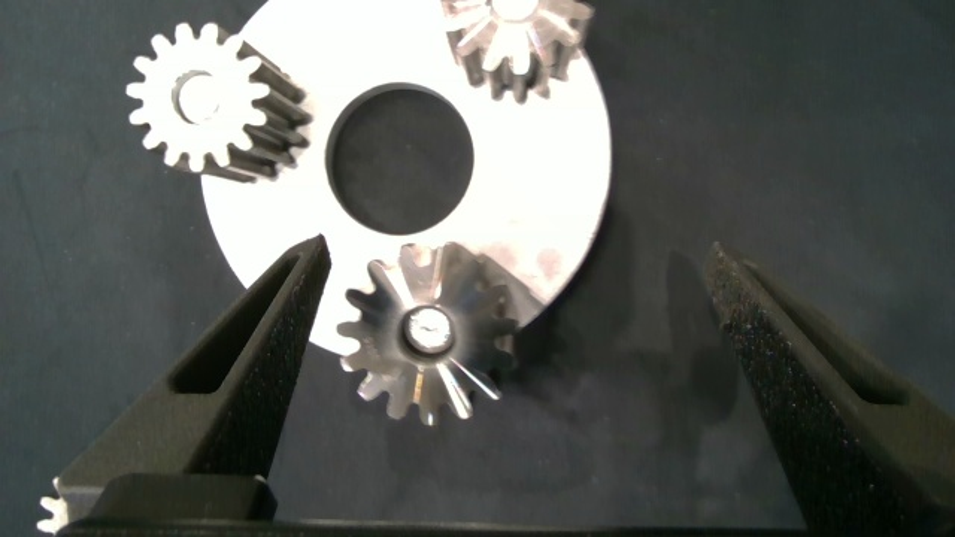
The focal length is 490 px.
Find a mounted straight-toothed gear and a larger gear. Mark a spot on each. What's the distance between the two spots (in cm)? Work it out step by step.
Mounted straight-toothed gear: at (202, 102), depth ≈ 14.0 cm
Larger gear: at (429, 331), depth ≈ 13.7 cm
Difference in the image plane ≈ 9.4 cm
Depth difference = 14.0 - 13.7 = 0.3 cm
Total distance = √(difference in the image plane² + depth difference²) = √(9.4² + 0.3²) = 9.4 cm
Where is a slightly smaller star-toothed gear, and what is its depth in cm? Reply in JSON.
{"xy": [517, 38], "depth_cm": 13.8}
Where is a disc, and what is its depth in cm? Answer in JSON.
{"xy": [566, 164], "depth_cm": 16.3}
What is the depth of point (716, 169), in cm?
16.3
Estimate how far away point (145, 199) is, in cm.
17.3
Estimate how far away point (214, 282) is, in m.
0.173
